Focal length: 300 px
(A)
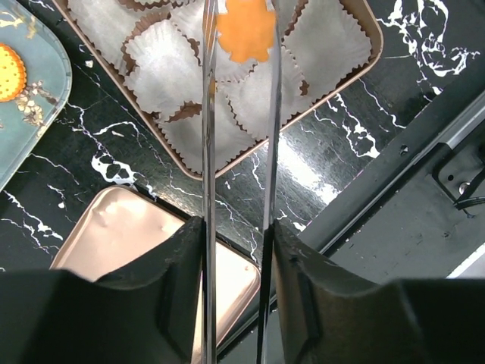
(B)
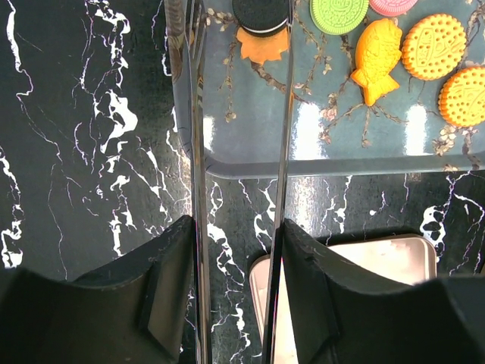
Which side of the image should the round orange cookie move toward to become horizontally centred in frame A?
right
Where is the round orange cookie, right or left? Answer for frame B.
right
